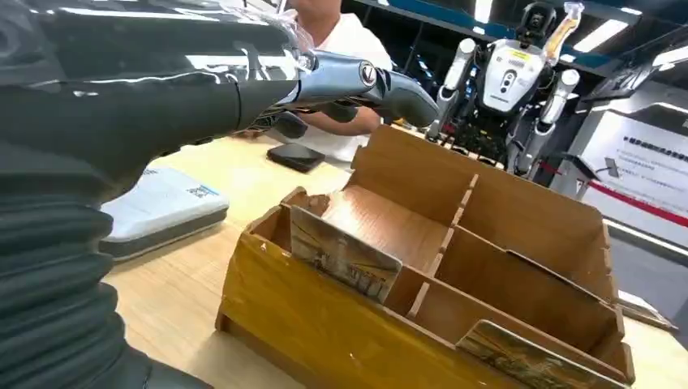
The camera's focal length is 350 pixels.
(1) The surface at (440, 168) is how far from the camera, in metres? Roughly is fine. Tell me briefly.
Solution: The distance between the lens and the surface at (440, 168) is 0.29 m.
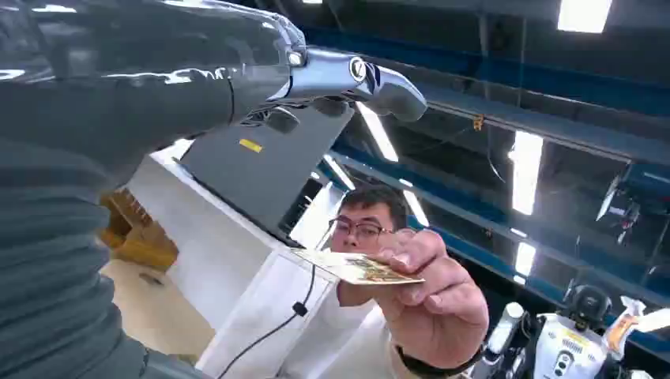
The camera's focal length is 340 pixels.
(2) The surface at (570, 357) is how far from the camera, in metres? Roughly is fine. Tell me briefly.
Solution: The distance between the lens and the surface at (570, 357) is 1.62 m.
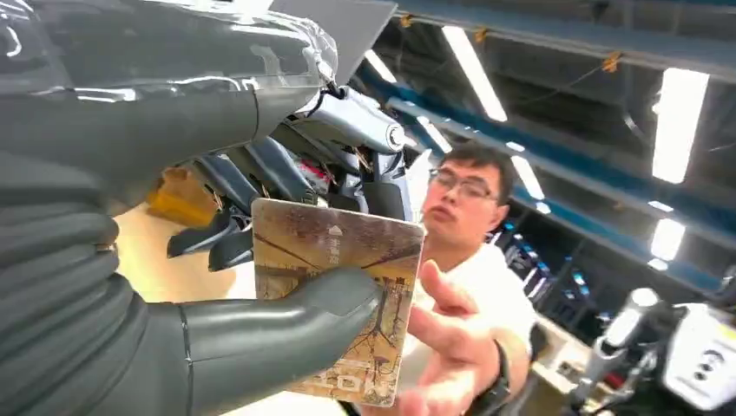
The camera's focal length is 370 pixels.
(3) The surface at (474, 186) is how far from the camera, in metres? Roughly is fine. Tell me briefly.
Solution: The distance between the lens and the surface at (474, 186) is 0.70 m.
